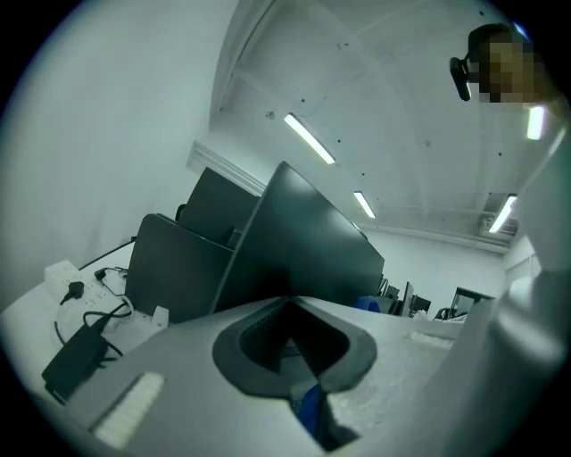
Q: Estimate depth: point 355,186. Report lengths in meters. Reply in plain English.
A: The distance between the lens and point 355,186 is 3.38 m.
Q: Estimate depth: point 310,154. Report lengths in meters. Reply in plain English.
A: The distance between the lens and point 310,154 is 3.05 m.
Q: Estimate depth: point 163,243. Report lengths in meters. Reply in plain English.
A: The distance between the lens and point 163,243 is 0.22 m.
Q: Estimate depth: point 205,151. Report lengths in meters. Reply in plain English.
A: The distance between the lens and point 205,151 is 2.25 m.
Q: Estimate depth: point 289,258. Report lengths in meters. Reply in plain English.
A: The distance between the lens and point 289,258 is 0.22 m.
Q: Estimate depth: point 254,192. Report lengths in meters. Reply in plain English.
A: The distance between the lens and point 254,192 is 3.12 m.
